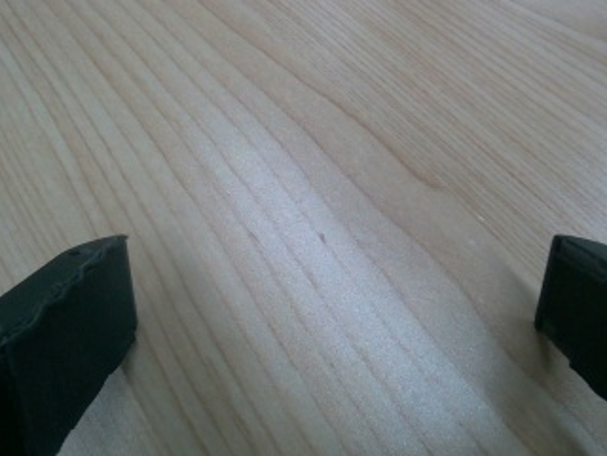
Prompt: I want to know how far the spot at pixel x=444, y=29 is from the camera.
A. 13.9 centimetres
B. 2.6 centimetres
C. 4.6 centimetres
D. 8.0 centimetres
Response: A

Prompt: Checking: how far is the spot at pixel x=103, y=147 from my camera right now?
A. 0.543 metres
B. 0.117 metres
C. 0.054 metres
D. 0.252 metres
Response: B

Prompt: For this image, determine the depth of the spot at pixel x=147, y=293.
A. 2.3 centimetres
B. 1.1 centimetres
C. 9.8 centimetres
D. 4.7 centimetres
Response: C

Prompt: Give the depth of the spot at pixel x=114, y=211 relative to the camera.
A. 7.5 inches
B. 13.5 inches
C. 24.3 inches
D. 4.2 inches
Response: D

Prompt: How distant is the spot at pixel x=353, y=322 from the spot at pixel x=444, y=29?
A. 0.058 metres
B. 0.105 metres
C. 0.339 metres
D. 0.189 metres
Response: B

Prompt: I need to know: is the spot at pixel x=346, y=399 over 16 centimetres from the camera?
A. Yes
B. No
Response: B

